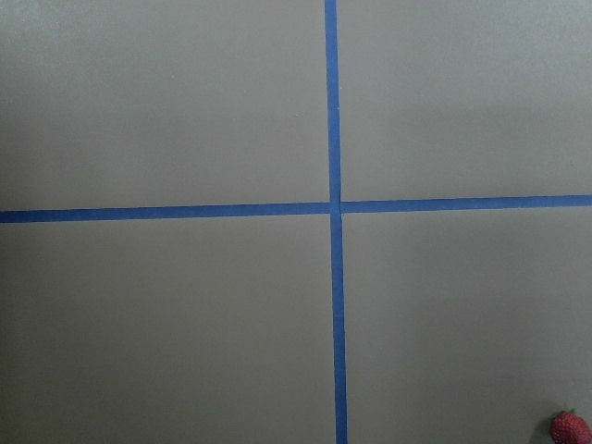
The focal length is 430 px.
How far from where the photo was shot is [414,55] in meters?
0.368

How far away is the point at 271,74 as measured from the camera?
367 millimetres

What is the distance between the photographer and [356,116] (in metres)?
0.369

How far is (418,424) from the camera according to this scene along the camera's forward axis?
1.245 feet

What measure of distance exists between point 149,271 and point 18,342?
0.131 m

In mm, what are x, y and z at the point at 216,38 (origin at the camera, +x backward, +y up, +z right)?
(-365, 158, -68)

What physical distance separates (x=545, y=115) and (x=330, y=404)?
1.028 feet

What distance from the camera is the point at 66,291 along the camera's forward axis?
0.371 m

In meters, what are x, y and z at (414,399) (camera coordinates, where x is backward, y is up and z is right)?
(-0.379, -0.154, 0.104)

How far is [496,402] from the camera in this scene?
0.380 meters

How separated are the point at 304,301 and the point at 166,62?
0.236 meters

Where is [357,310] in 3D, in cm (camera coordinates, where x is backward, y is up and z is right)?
(-37.5, -7.5, 5.3)

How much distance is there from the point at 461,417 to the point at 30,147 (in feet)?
1.449

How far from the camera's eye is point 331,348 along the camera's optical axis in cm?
37.6

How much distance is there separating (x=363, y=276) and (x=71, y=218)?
25.5 cm

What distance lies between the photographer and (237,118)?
1.206 feet

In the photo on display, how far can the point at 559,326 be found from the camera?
37.8 cm

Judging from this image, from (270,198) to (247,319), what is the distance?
0.107 meters
